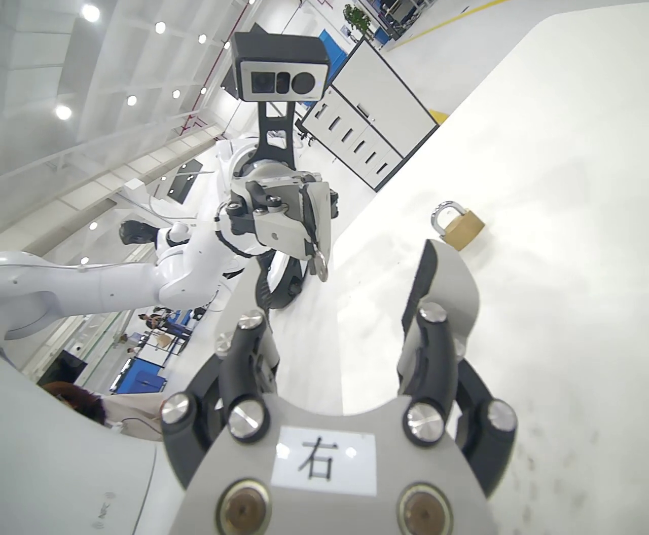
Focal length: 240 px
depth from camera for point (117,165)
In centimetres, please. 446.0 cm
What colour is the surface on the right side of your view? White, with faint smudges
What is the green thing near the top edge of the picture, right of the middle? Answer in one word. Plant
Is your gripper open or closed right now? My gripper is open, with a wide gap between its fingers.
How far away does the table at (557,152) sit from the point where this was shot (centimetres)? 23.9 cm
